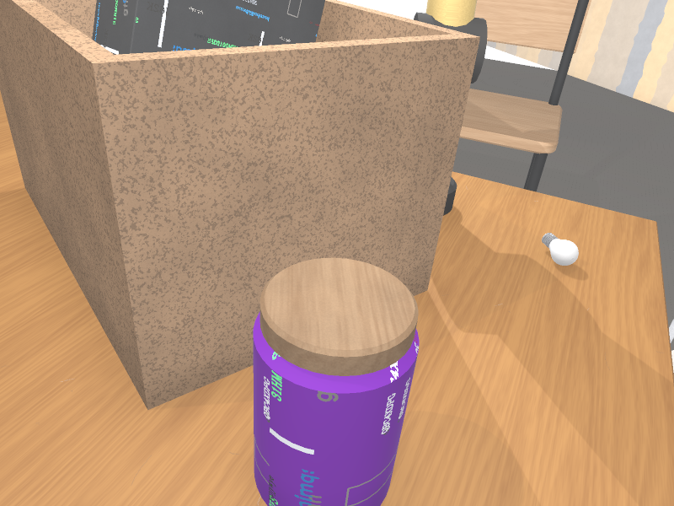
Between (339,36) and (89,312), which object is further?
(339,36)

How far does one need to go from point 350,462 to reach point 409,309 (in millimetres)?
79

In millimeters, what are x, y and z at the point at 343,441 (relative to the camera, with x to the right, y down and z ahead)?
(3, 87, 244)

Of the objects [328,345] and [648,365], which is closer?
[328,345]

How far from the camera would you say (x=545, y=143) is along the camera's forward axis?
1.308 metres

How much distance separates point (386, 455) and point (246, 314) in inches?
5.54

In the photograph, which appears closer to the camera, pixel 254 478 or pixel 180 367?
pixel 254 478

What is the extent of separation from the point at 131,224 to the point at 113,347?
0.505 ft

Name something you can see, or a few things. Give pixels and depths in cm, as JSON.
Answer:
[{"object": "bulb", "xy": [560, 250], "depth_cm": 53.1}, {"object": "jar", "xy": [331, 382], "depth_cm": 22.8}]

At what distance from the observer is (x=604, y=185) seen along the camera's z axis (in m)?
2.305

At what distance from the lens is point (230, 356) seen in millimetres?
371

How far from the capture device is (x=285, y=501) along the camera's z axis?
0.277 meters

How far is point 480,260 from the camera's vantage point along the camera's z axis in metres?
0.541

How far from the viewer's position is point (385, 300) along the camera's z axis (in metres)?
0.252

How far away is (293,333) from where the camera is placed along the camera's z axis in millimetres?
227

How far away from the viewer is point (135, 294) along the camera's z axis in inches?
11.84

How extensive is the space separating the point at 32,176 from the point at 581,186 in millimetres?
2227

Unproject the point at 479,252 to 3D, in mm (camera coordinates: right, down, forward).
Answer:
(149, 0, 554)
